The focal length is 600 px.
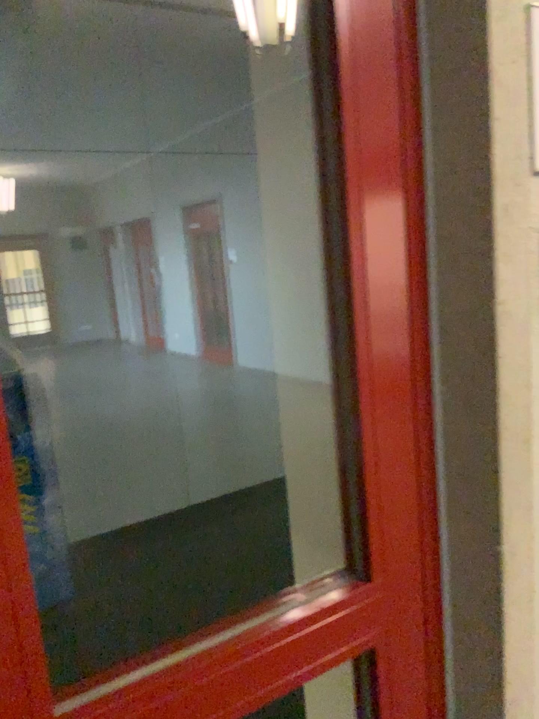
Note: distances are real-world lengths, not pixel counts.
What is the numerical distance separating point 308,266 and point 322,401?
29cm

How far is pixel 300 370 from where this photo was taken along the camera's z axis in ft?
4.45

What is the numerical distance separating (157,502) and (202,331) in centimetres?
105

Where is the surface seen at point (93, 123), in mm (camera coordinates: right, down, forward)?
(-922, -1196, 3146)

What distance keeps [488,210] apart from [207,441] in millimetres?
3094

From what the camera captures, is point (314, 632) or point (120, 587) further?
point (120, 587)

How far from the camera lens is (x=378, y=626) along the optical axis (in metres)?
0.81

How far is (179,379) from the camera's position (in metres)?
3.55

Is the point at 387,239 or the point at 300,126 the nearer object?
the point at 387,239

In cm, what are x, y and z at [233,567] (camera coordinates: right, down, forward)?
(-18, 110, 305)

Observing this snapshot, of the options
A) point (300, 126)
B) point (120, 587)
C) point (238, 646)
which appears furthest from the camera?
point (120, 587)

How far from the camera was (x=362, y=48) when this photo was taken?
697mm

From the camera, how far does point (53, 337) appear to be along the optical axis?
10.3 ft

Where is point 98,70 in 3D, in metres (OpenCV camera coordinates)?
(-0.89, -1.47, 3.14)

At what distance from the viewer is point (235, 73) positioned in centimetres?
357

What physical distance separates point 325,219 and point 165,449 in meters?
2.95

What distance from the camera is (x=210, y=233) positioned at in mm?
3557

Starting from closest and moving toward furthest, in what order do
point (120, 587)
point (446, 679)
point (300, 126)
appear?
point (446, 679) → point (300, 126) → point (120, 587)

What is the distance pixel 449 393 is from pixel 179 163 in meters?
2.95

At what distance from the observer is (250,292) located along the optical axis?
3.75 metres

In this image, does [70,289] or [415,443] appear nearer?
[415,443]

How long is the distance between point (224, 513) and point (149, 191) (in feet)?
6.37

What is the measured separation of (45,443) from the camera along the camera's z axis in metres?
2.72
